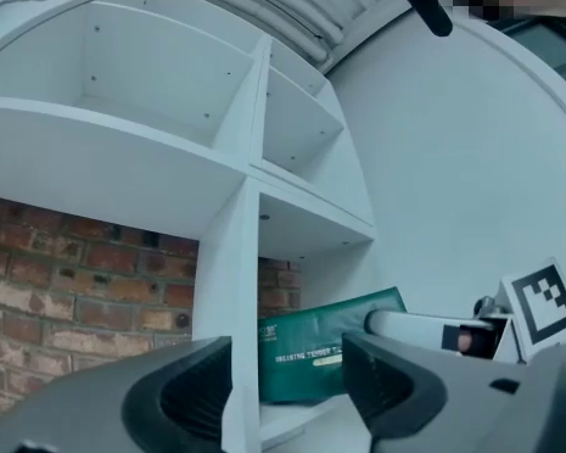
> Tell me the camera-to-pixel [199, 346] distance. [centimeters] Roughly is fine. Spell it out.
Six centimetres
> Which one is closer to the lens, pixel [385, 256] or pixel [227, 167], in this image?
Pixel [227, 167]
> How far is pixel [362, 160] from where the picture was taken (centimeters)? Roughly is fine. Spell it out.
Eighty centimetres
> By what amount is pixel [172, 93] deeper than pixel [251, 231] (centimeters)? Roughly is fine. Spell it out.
Eighteen centimetres
